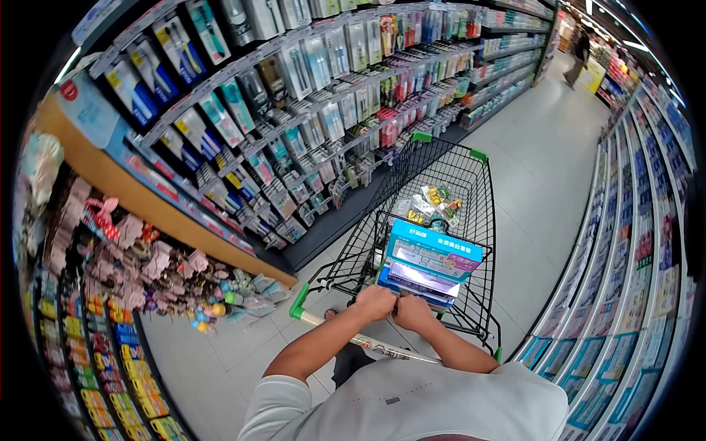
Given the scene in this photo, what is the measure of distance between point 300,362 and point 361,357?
45.2cm

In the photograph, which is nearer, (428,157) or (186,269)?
(186,269)

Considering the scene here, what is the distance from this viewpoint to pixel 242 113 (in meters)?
0.576

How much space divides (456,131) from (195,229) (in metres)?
1.981

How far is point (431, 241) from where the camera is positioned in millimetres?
482

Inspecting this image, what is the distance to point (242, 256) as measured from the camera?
2.698ft

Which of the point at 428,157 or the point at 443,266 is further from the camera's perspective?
the point at 428,157

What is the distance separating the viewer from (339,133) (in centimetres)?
95.5

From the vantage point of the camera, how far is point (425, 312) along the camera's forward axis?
1.524ft

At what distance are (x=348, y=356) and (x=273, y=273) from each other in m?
0.561

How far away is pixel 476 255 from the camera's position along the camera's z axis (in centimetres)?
46.1

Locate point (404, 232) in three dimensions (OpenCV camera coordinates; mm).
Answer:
(102, 18, 496)

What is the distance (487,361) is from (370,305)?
0.957 feet

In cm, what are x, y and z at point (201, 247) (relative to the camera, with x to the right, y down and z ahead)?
(-51.6, 7.5, 61.4)

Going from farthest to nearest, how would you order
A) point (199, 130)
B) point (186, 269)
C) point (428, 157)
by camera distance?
1. point (428, 157)
2. point (186, 269)
3. point (199, 130)

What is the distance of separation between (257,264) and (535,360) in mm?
1603

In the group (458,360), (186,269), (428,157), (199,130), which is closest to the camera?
(458,360)

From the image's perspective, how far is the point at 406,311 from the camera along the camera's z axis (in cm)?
48.0

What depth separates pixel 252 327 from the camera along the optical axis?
130.1 centimetres

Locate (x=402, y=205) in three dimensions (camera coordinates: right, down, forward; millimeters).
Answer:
(212, -94, 1062)

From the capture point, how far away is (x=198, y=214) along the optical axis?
54.5 centimetres

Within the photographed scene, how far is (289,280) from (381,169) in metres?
0.946
